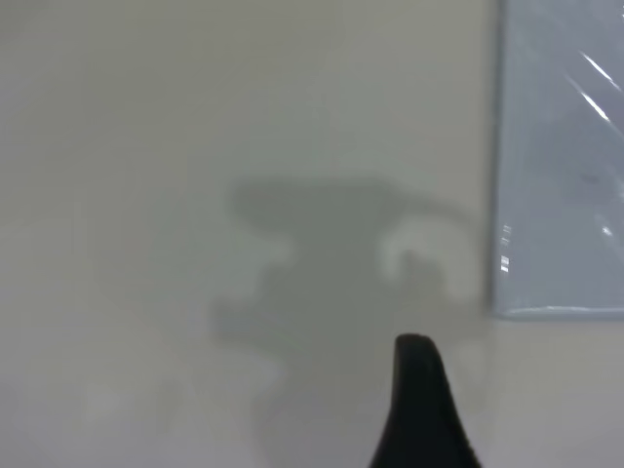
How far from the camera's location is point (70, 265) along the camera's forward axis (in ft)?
1.168

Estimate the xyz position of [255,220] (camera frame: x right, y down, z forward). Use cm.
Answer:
(-3.7, -1.2, 35.5)

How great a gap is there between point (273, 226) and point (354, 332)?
79 mm

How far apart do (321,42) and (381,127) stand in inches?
2.43

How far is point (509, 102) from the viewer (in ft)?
1.156

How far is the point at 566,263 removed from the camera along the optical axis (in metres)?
0.351

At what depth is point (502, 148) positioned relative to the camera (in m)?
0.352

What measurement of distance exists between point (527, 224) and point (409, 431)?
286 millimetres

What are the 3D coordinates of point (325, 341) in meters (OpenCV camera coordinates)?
(0.004, 0.060, 0.353)

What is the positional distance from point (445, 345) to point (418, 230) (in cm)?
7.0

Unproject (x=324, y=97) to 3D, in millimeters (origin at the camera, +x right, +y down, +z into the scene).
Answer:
(3, -86, 355)

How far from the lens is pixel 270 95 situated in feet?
1.168

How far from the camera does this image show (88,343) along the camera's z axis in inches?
13.98

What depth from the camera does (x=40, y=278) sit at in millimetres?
356

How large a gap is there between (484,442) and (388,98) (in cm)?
21.0

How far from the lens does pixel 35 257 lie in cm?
35.7

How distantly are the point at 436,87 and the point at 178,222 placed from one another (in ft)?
0.565

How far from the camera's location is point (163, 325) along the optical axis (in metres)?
0.355
